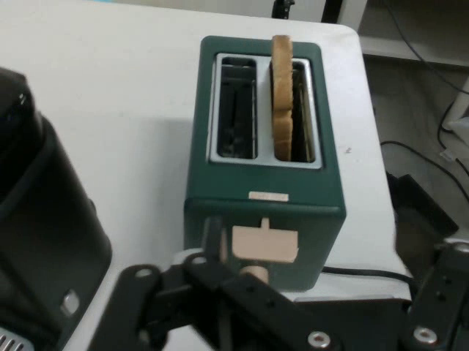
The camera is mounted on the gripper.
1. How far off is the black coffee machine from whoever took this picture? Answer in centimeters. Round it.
35
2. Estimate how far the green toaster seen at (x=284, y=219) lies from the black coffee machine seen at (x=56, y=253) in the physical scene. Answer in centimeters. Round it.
18
